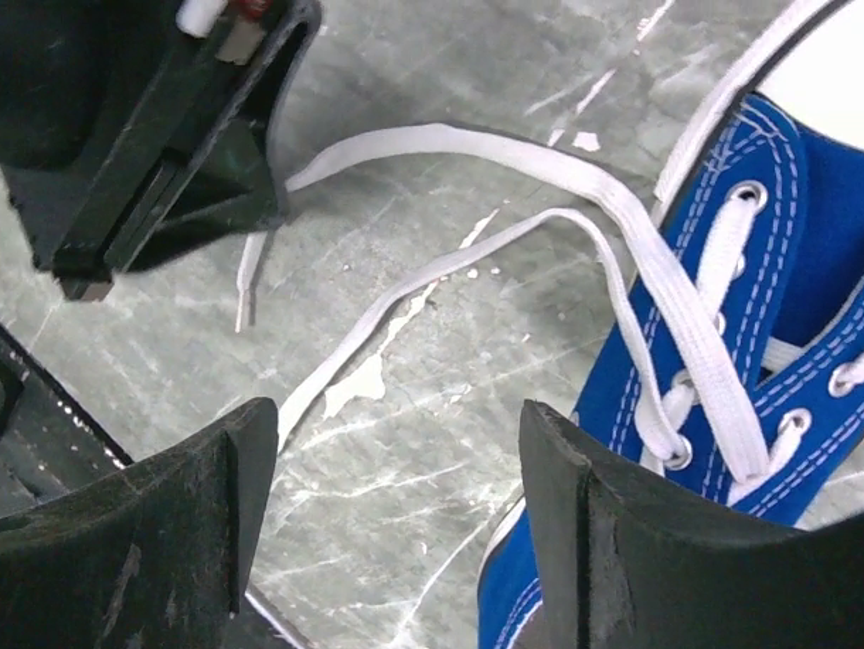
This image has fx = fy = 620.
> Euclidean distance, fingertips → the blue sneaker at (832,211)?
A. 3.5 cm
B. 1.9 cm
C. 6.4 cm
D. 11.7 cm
D
